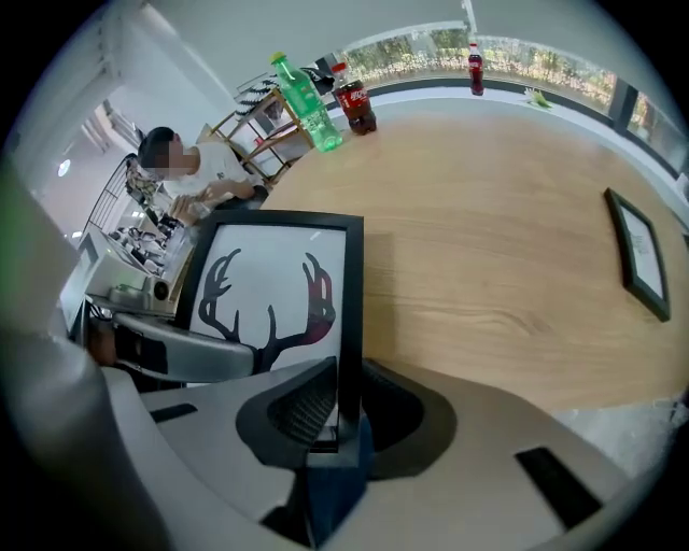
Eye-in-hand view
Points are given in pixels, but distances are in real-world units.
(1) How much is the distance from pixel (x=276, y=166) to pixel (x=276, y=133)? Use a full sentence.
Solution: Taking depth into account, pixel (x=276, y=166) and pixel (x=276, y=133) are 52 centimeters apart.
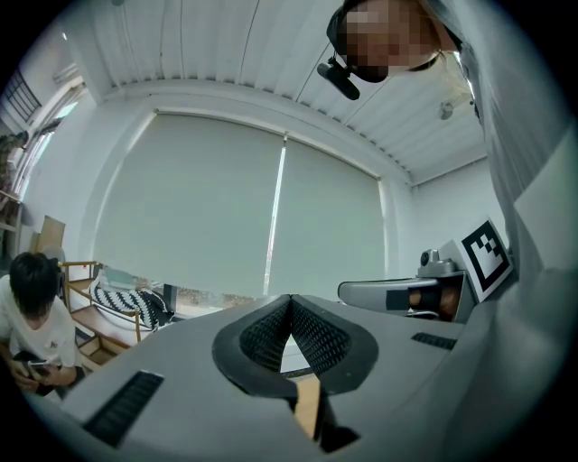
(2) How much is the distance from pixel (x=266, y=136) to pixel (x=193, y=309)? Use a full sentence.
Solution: Taking depth into account, pixel (x=266, y=136) and pixel (x=193, y=309) are 221 centimeters apart.
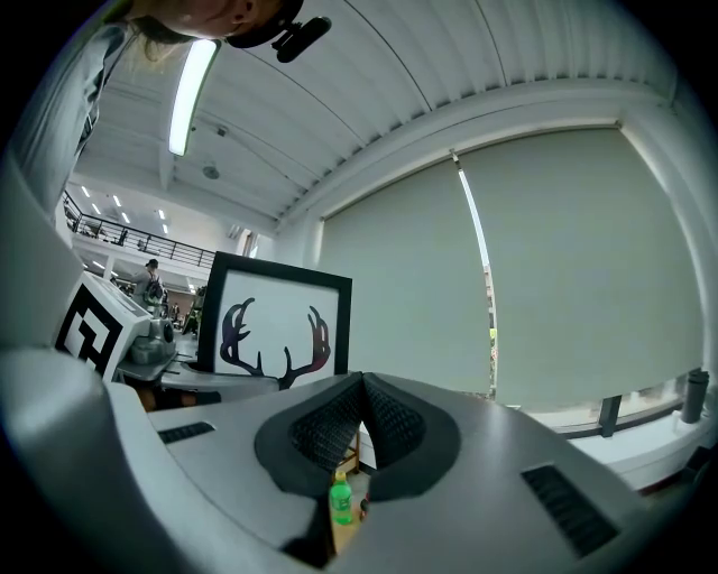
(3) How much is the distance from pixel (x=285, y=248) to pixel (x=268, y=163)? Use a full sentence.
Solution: Taking depth into account, pixel (x=285, y=248) and pixel (x=268, y=163) are 133 centimeters apart.
